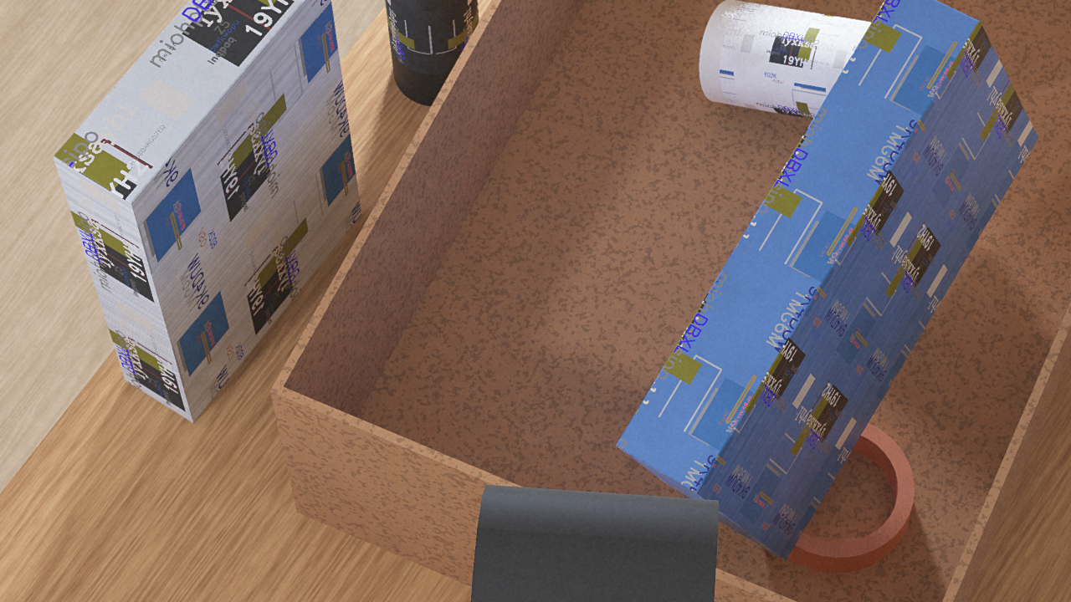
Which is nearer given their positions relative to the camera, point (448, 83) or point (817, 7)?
point (448, 83)

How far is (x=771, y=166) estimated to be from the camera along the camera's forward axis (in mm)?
1882

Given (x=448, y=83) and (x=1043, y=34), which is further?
(x=1043, y=34)

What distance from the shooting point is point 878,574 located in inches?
68.64

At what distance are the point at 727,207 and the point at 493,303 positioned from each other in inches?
6.63

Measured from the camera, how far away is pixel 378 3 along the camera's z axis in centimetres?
294.4

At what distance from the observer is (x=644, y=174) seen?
188.1 cm

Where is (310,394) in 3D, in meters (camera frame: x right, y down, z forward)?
(-0.133, 0.055, 1.682)

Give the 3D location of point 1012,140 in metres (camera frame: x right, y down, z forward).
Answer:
(0.286, -0.097, 1.705)

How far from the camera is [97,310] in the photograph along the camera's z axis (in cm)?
277.9

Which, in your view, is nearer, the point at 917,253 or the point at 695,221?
the point at 917,253

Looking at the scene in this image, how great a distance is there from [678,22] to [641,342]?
247mm

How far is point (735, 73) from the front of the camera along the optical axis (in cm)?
184.1

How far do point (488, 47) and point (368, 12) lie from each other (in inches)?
47.11

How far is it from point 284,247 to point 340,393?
0.107 m

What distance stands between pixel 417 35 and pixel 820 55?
25.9 cm

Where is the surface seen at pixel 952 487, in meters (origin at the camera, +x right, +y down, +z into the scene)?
(0.259, 0.116, 1.770)

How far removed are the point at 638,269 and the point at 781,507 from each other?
239 mm

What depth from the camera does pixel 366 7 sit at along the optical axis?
9.653 feet

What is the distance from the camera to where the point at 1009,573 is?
174.6 centimetres

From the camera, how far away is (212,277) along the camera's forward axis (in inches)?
67.32
